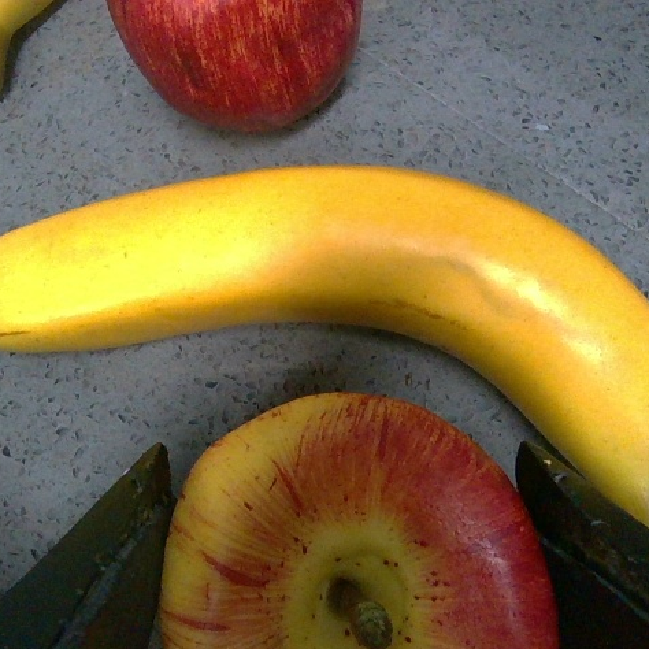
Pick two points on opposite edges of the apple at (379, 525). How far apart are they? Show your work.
Real size ≈ 5.4 cm
Endpoints: (170, 525), (533, 525)
Apparent size = 533 − 170 = 363 px
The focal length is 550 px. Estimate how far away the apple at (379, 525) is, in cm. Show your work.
Distance from the camera = focal length × real size / apparent size = 550 × 5.4 / 363 = 8.2 cm
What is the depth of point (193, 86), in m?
0.146
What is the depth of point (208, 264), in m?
0.127
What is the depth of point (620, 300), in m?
0.116
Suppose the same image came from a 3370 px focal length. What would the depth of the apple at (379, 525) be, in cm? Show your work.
Distance from the camera = focal length × real size / apparent size = 3370 × 5.4 / 363 = 50.1 cm
